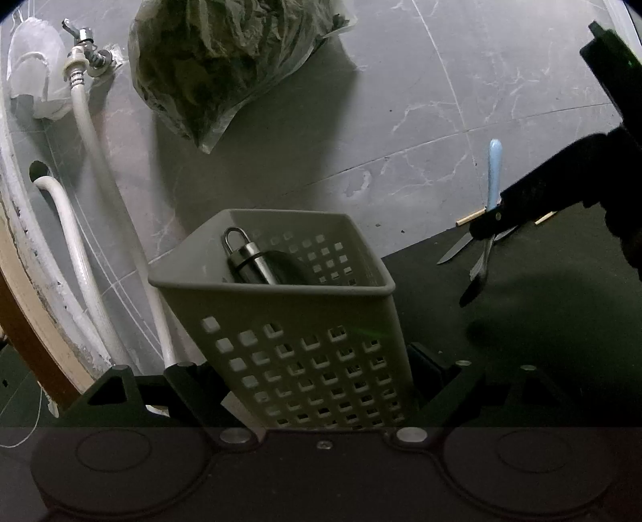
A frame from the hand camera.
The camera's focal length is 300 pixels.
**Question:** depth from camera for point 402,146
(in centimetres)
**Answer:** 39.5 centimeters

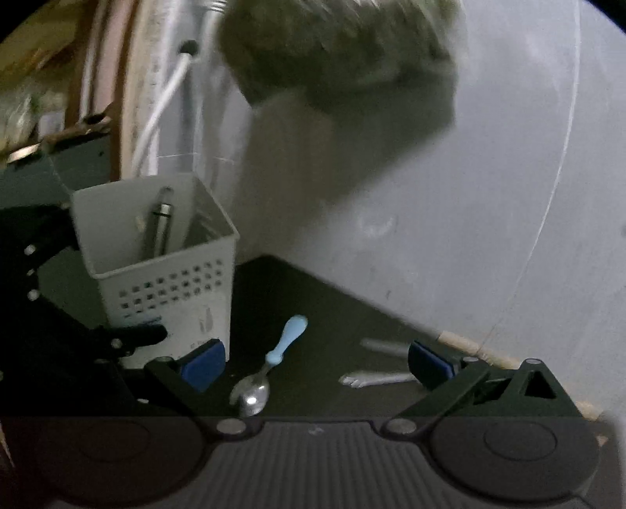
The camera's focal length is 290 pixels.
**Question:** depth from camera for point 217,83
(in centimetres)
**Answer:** 45.0 centimeters

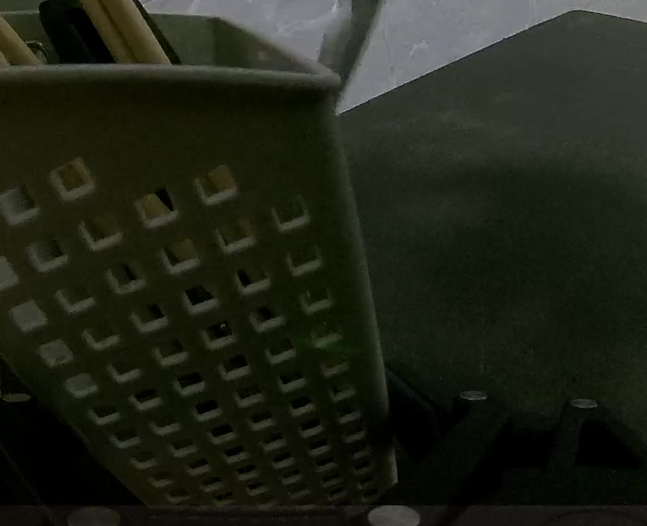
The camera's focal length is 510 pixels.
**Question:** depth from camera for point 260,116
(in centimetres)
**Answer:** 7.3 centimeters

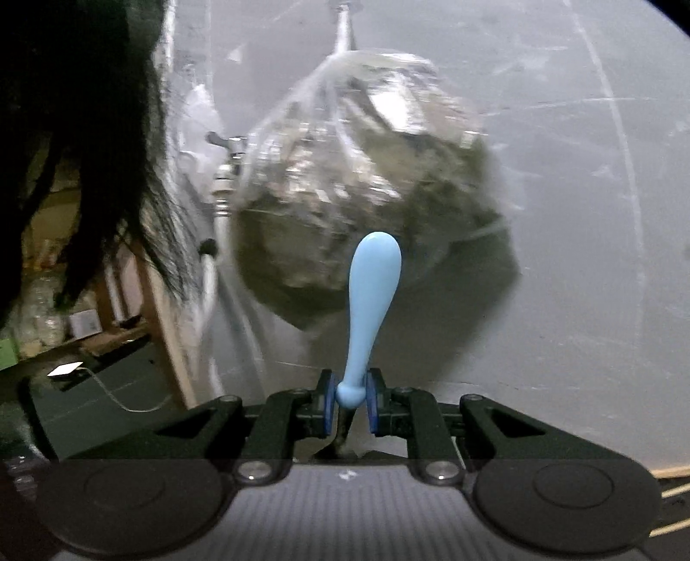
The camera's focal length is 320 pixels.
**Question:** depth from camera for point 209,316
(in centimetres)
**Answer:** 44.3 centimeters

